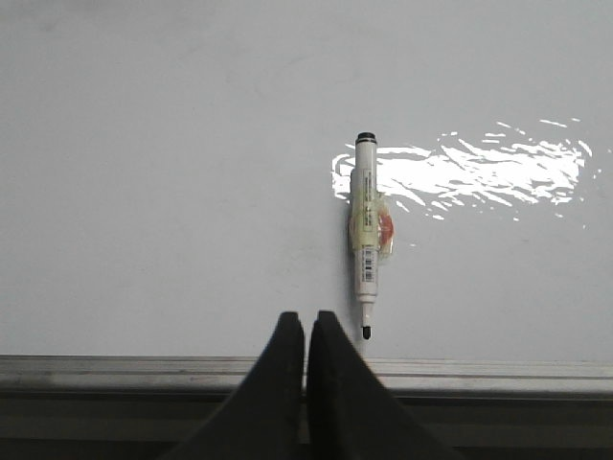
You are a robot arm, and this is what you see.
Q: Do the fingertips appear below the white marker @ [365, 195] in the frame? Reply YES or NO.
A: YES
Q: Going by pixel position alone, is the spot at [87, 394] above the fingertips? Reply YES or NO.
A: NO
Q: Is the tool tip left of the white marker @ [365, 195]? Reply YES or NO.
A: YES
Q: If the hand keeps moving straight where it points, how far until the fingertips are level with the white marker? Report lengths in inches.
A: Approximately 7.8in
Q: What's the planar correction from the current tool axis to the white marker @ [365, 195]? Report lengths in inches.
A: 1.6in to the right, then 1.1in down
